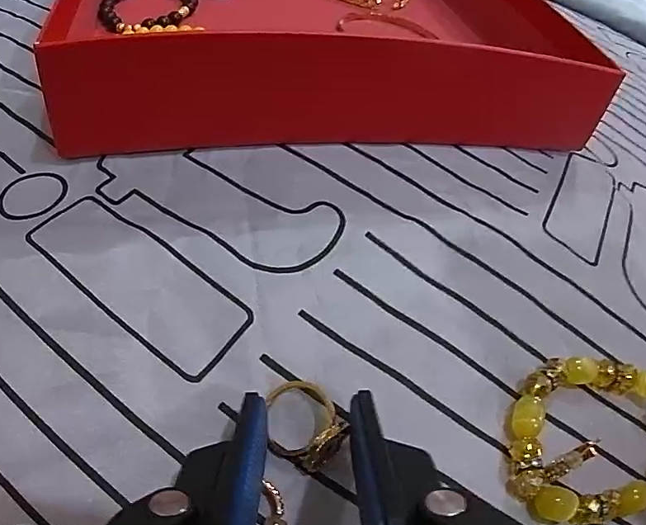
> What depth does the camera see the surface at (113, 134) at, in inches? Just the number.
6.4
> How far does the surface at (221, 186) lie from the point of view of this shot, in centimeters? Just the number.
17.2
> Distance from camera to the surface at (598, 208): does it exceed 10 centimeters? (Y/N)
Y
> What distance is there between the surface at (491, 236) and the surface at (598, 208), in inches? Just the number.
2.8
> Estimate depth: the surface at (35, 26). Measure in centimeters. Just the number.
22.6
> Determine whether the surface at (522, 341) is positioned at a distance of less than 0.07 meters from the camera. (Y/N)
N
